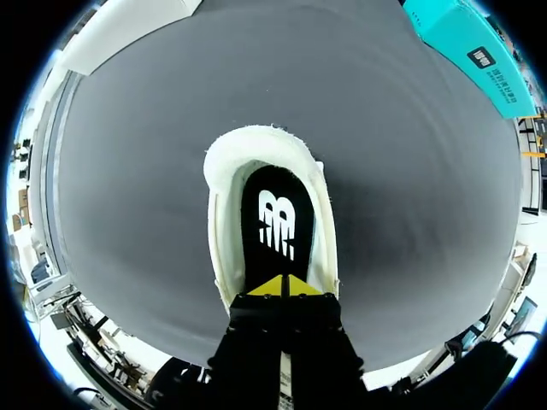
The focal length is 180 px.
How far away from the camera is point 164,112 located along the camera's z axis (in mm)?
159

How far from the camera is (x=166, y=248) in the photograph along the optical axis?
190 millimetres

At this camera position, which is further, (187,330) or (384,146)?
(187,330)

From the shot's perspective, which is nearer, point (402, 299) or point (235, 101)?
point (235, 101)

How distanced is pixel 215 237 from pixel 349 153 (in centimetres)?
14.9

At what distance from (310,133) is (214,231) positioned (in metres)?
0.13

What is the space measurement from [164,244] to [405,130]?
33.1cm

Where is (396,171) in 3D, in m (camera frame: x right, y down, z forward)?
(0.125, -0.044, 0.174)

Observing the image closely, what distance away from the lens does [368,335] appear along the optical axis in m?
0.22

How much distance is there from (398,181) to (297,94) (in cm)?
14.8

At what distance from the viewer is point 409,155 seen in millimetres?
170

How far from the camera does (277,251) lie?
0.14 metres

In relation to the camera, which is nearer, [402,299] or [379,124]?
[379,124]

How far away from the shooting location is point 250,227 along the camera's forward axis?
135mm

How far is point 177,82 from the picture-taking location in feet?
0.50

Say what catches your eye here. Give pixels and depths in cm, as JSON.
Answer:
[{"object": "black printed insole", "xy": [277, 224], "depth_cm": 13.3}]

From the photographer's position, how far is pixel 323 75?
6.09 inches

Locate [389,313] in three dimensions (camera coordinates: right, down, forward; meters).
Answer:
(0.159, 0.159, 0.211)
